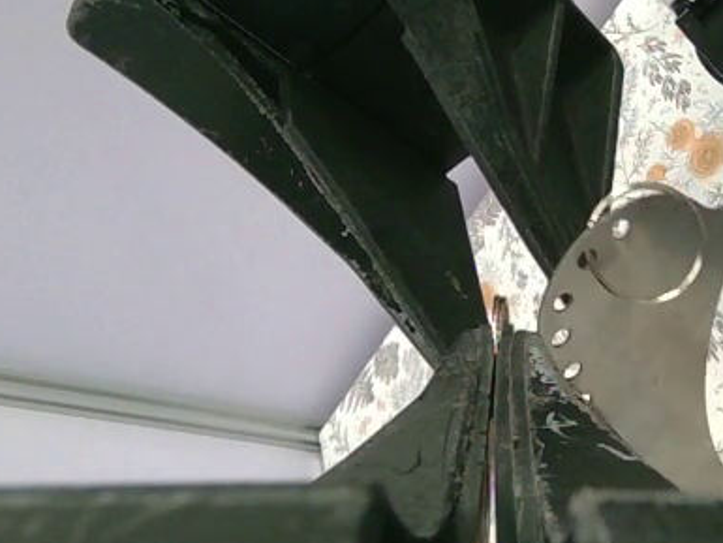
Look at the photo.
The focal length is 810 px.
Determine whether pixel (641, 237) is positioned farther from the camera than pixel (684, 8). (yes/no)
No.

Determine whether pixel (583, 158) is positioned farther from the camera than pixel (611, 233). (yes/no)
Yes.

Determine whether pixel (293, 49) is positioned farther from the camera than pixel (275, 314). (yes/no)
No.

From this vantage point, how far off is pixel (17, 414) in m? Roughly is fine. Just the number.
0.98

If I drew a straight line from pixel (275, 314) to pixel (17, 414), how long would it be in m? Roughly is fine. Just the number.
0.29

